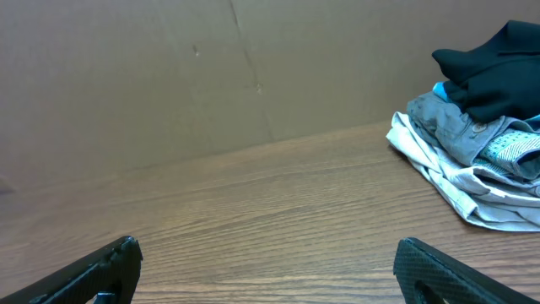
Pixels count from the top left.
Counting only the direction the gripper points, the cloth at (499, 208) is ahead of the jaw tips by 0.16 meters.
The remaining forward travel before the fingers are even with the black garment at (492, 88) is 0.24 meters.
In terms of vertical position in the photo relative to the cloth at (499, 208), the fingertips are further down.
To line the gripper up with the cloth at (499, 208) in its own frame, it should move 0.23 meters right and 0.10 meters down.
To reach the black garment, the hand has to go right.
